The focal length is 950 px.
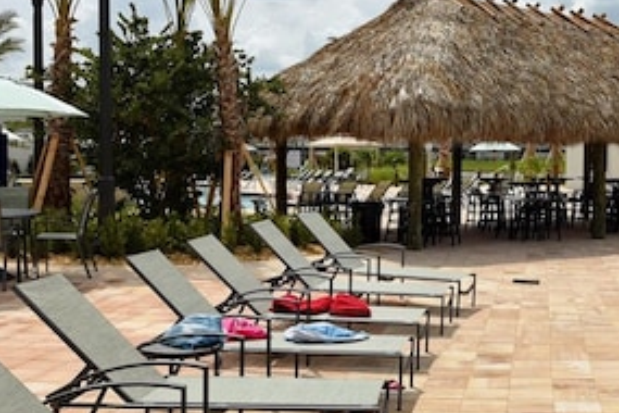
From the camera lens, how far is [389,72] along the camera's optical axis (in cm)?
1514

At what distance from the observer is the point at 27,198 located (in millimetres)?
13276

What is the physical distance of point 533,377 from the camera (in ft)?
21.5

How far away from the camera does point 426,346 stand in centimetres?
741

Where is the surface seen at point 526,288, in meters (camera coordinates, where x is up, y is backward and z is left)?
(-0.96, -10.88, -2.53)

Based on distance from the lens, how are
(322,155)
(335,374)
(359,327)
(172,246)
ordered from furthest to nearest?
(322,155) → (172,246) → (359,327) → (335,374)

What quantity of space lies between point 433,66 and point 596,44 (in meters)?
5.24

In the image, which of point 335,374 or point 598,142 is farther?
point 598,142

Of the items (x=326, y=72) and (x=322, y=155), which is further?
(x=322, y=155)

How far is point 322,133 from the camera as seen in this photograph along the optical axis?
612 inches

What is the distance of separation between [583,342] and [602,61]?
1147 centimetres

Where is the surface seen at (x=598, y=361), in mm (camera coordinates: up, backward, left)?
(-1185, -6982, -2183)

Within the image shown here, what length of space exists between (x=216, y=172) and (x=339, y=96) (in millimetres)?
2320

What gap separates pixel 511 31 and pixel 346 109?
427 cm

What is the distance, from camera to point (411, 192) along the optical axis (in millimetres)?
15431

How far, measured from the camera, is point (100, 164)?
13.2m

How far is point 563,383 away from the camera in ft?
20.8

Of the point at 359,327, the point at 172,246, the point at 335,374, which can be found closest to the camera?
the point at 335,374

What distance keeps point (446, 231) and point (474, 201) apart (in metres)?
7.56

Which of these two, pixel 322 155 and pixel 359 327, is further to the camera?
pixel 322 155

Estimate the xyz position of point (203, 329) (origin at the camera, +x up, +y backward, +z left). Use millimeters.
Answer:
(-761, -6076, 644)

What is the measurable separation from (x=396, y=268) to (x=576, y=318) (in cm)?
243

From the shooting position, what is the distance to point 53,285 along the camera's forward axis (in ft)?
17.3
